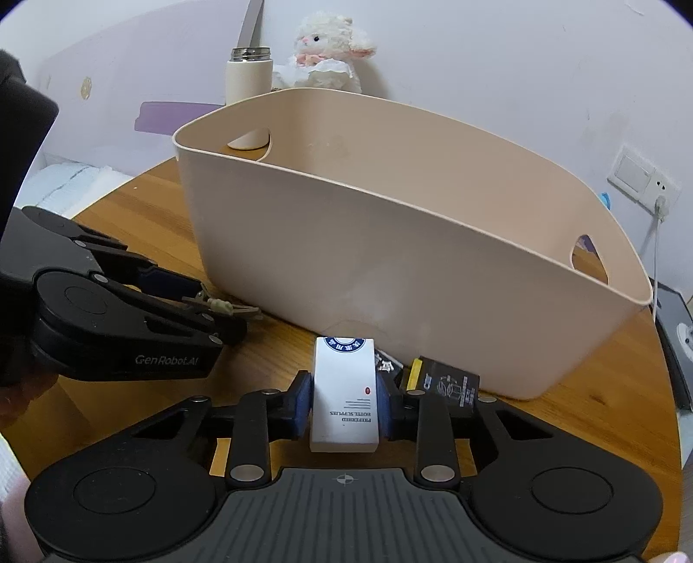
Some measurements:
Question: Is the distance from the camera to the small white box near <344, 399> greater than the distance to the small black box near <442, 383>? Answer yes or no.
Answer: No

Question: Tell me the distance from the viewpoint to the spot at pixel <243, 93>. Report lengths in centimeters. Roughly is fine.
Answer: Approximately 35 cm

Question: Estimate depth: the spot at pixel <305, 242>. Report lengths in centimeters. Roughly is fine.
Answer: Approximately 15 cm

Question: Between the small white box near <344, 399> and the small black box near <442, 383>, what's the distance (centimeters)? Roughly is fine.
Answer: Approximately 6 cm

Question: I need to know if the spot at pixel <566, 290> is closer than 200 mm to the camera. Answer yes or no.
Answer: Yes

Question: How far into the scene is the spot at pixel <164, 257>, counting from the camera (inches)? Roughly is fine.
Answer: Approximately 10 in

